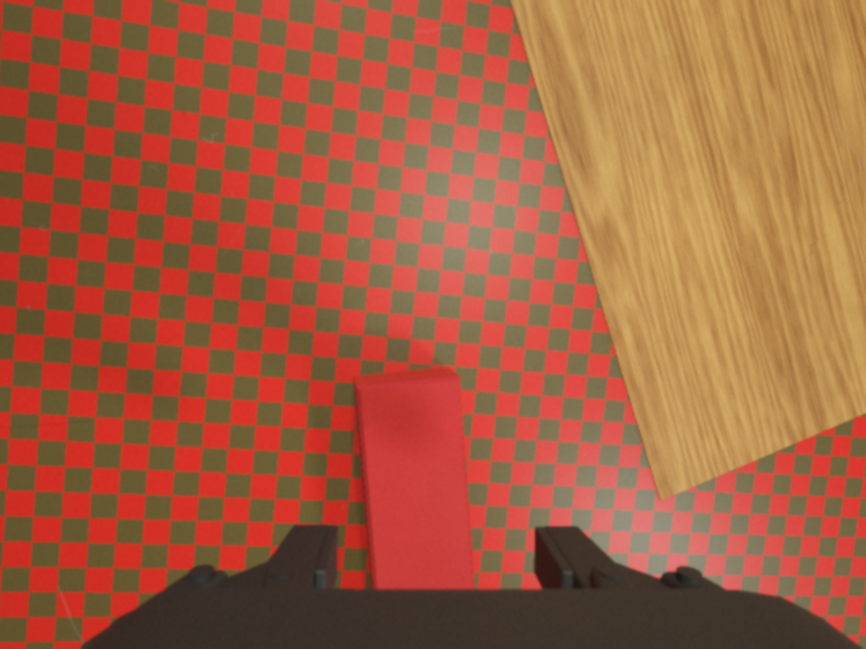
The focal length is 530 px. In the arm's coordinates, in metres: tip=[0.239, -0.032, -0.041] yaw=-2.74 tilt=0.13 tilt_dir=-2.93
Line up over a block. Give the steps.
Block: pixel (414, 479)
Where the gripper would land: (415, 498)
Offset right in the picture ≈ -0.001 m
Offset up in the picture ≈ 0.006 m
Picture right, in the arm's axes = (cos(yaw), sin(yaw)) = (cos(-2.74), sin(-2.74)) = (-0.920, -0.391)
Picture up, in the arm's axes = (-sin(yaw), cos(yaw)) = (0.391, -0.920)
Move = offset right * picture right + offset up * picture up = -0.001 * (-0.920, -0.391) + 0.006 * (0.391, -0.920) = (0.003, -0.005) m
Target = tip + move = (0.239, -0.032) + (0.003, -0.005) = (0.242, -0.037) m
Length of the move = sqrt(0.003^2 + (-0.005)^2) = 0.006 m
Lined up to begin with (within 0.02 m)? 0.006 < 0.02, so yes
